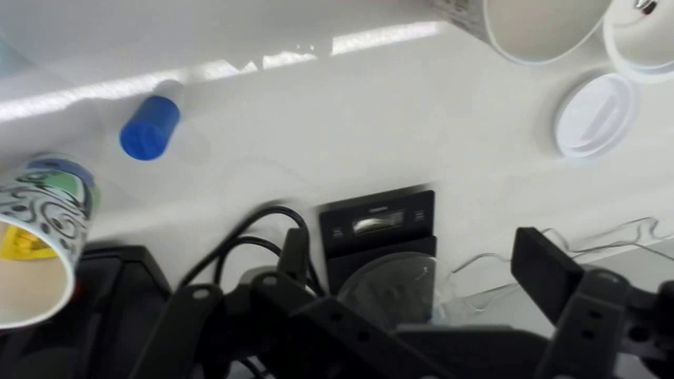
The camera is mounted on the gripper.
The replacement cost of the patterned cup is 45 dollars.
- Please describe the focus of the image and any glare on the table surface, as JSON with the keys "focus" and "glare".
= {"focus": "slightly soft", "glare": "bright streak of reflected light across the upper part of the table"}
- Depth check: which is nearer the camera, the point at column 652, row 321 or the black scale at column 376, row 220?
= point at column 652, row 321
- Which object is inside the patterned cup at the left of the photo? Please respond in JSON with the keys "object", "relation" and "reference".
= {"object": "yellow item", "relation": "in", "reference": "patterned cup"}
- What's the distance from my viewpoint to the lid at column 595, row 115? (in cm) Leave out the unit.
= 39.5
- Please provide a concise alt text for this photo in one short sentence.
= A robot gripper's view of a white tabletop with cups, a blue cylindrical object and a black device with a small display.
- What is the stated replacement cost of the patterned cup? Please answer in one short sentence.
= The stated replacement cost of the patterned cup is 45 dollars.
